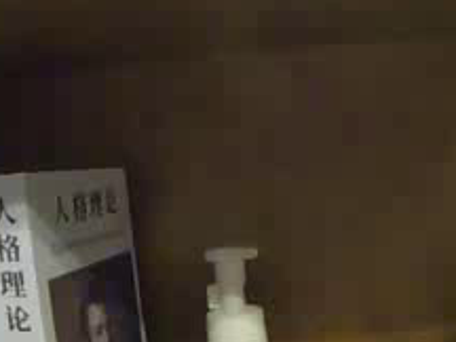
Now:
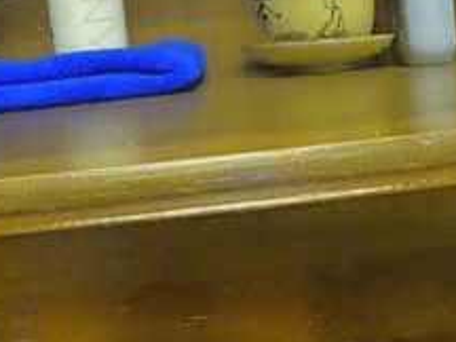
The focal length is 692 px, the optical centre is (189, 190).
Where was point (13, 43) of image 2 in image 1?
out of view
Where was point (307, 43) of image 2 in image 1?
out of view
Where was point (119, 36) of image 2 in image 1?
out of view
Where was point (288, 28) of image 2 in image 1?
out of view
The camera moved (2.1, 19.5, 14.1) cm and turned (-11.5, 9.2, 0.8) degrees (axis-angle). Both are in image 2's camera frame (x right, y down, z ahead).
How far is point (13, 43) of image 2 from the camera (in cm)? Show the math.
Same point in image 1: out of view, so can't triangulate
Depth: about 46.3 cm
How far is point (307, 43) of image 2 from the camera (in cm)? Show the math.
Same point in image 1: out of view, so can't triangulate
Depth: about 35.3 cm
